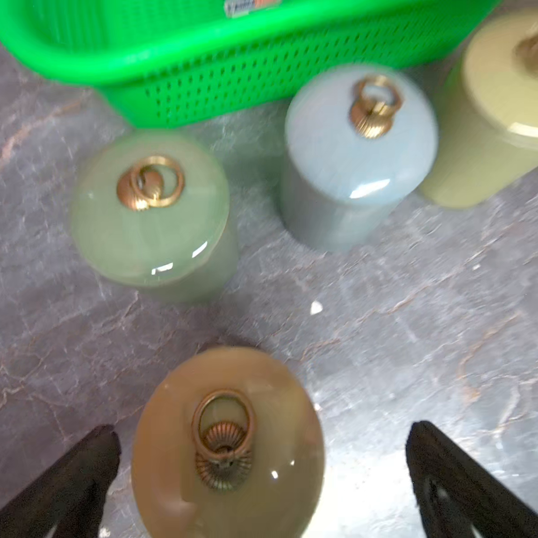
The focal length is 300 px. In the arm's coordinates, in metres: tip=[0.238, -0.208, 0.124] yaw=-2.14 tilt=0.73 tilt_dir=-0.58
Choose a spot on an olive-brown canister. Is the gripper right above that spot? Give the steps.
Olive-brown canister: at (226, 447)
Spot straight below the gripper: (262, 422)
Gap right in the picture ≈ -0.013 m
Gap up in the picture ≈ -0.007 m
Picture right, in the arm's axes = (cos(yaw), sin(yaw)) = (cos(-2.14), sin(-2.14)) = (-0.539, -0.842)
Picture up, in the arm's axes = (-sin(yaw), cos(yaw)) = (0.842, -0.539)
Move = gap right * picture right + gap up * picture up = -0.013 * (-0.539, -0.842) + (-0.007) * (0.842, -0.539) = (0.001, 0.015) m
New position = tip + move = (0.238, -0.208) + (0.001, 0.015) = (0.239, -0.193) m
Length of the move = sqrt(0.001^2 + 0.015^2) = 0.015 m
Lined up (within 0.02 m)? 0.015 < 0.02, so yes
